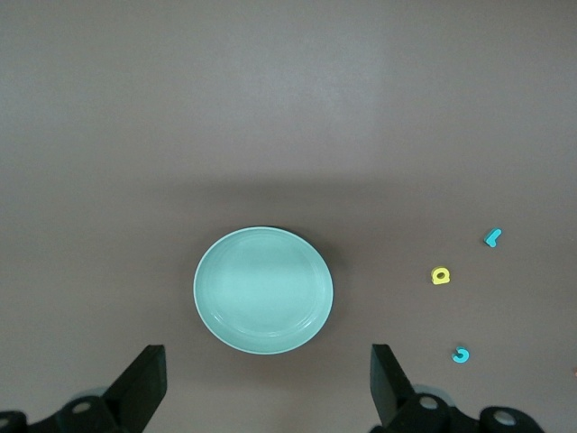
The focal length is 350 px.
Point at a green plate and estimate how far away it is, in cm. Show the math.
Pixel: (263, 283)
Edges: (194, 290), (332, 290)
Apparent size = 332 - 194 = 138 px
Physical size ~ 19.6 cm
Distance from the camera = focal length * physical size / apparent size = 350 * 19.6 / 138 = 49.7 cm
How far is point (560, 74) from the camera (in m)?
0.44
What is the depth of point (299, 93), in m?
0.45
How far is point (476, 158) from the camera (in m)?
0.47
